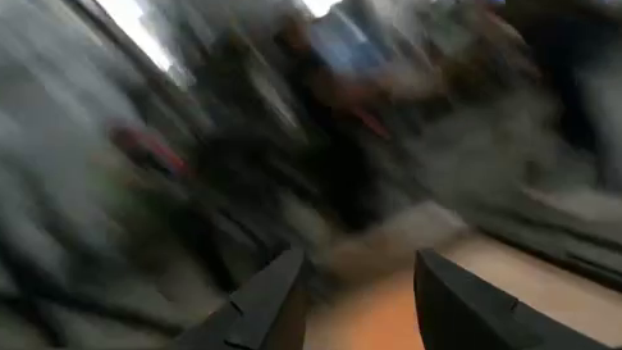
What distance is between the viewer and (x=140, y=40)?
2906 mm

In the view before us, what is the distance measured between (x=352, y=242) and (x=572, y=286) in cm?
48.4

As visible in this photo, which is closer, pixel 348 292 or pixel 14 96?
pixel 348 292

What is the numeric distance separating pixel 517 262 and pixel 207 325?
636mm

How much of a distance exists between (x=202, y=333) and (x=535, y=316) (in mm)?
54

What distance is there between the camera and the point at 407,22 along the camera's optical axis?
9.175 ft

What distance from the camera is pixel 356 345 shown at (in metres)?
0.562

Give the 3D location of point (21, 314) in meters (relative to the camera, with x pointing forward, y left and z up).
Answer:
(0.604, 0.432, -0.208)

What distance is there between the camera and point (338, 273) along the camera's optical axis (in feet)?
2.645

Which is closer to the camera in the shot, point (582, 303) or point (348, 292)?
point (582, 303)

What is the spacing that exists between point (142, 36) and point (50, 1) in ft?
2.002

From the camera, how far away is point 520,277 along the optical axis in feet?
1.860

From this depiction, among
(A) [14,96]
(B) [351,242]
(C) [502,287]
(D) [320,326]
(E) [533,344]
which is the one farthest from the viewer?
(A) [14,96]

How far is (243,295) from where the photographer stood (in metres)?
0.076

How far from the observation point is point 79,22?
2841 millimetres

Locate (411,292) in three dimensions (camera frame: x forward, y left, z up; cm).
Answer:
(64.0, -15.7, -18.5)

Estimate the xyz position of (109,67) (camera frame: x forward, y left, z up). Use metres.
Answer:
(2.863, 1.378, 0.732)

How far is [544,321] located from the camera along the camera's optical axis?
0.208 ft

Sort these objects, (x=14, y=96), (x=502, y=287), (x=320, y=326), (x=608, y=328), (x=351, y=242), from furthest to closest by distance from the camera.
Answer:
1. (x=14, y=96)
2. (x=351, y=242)
3. (x=320, y=326)
4. (x=502, y=287)
5. (x=608, y=328)

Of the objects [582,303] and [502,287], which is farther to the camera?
[502,287]

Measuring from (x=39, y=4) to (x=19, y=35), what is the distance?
241 millimetres

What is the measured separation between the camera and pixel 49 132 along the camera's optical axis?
9.003ft

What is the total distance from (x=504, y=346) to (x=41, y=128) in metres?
3.242
